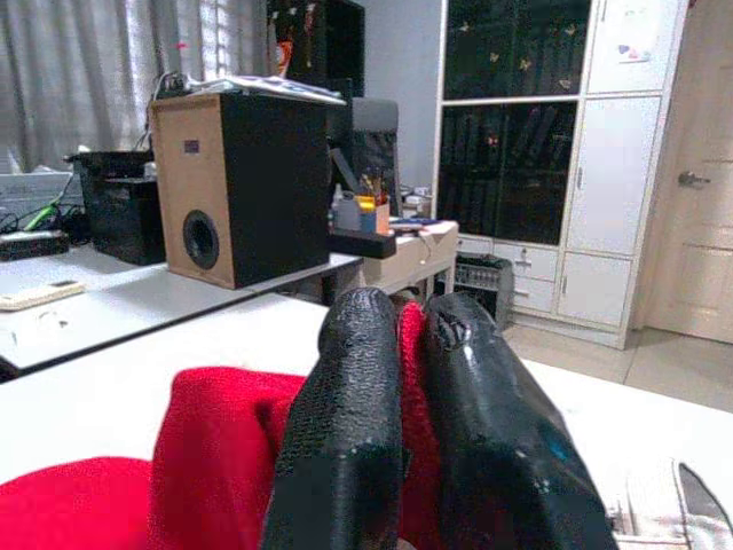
Q: Distance from camera to the surface at (x=284, y=313): does it exceed 60 inches?
A: No
Q: What's the distance between the surface at (x=348, y=221) and the point near (x=412, y=345)? A rough figure will do.
A: 44 inches
Q: From the surface at (x=417, y=393), how far is the surface at (x=172, y=134)? A rough figure will do.
A: 36 inches
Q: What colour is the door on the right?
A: Cream or beige
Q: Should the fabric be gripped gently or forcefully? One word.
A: Gently
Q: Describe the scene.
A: A gripper with two black fingers is over a white table, with bright red fabric between and beside its fingers. Behind it are desks holding a large speaker-like box, a pen holder and other clutter. A white cabinet with dark glass doors, a pale door and a grey curtain are in the background.
